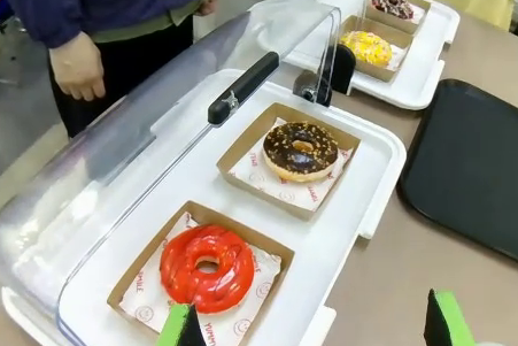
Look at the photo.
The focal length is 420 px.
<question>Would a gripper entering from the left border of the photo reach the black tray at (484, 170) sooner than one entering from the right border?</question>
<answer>no</answer>
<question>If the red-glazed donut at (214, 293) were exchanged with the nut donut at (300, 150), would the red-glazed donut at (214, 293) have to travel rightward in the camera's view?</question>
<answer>yes</answer>
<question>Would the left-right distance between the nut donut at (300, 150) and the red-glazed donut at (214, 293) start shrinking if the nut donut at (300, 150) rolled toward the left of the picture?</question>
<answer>yes</answer>
